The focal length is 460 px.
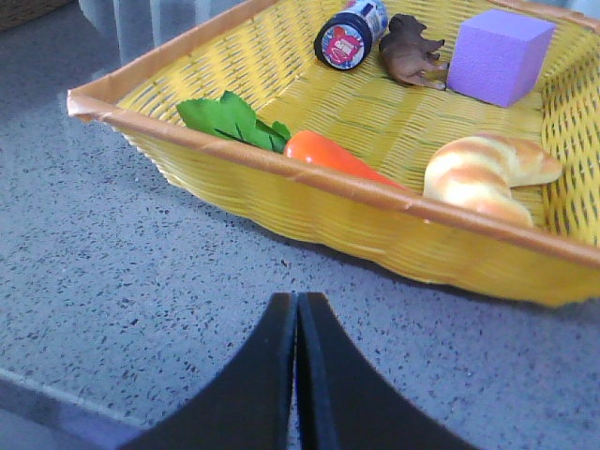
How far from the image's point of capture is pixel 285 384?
76 millimetres

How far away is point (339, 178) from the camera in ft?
0.620

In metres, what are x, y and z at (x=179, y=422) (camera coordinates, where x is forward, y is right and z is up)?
(0.063, -0.016, -0.028)

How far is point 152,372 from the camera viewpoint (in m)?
0.203

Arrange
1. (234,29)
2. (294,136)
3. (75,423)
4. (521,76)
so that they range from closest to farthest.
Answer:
(75,423) < (294,136) < (234,29) < (521,76)

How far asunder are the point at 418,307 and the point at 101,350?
0.510 feet

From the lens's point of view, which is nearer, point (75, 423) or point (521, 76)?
point (75, 423)

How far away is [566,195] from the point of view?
28.9 cm

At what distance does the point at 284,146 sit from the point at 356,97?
0.159m

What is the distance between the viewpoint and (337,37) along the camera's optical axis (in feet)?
1.347

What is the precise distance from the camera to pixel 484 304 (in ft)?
0.809

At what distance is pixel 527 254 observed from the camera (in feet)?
0.607

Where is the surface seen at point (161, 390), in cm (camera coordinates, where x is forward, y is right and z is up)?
(19.8, -5.8, -7.5)

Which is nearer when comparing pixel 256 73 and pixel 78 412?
pixel 78 412

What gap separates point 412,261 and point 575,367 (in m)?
0.092

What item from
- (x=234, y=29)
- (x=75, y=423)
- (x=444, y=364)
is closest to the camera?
(x=75, y=423)

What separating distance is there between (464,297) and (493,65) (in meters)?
0.234

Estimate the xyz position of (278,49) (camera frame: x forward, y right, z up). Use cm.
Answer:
(39.0, -1.5, 13.9)

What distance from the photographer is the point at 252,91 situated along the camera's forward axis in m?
0.356

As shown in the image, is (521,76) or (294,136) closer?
(294,136)

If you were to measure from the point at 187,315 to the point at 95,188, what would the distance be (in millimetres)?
118

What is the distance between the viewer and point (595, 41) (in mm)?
421

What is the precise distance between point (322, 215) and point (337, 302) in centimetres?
5.2
